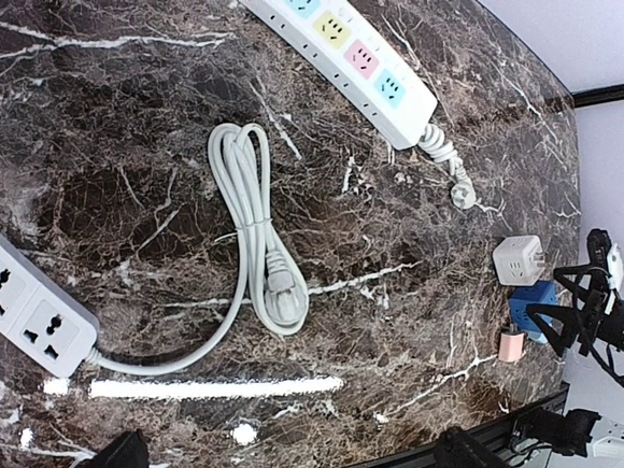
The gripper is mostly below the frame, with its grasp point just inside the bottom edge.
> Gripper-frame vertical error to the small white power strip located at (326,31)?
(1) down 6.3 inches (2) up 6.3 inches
2
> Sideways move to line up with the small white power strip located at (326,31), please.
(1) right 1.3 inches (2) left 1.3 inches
1
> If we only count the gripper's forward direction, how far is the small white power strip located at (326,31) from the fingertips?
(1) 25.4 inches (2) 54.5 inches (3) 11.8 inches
3
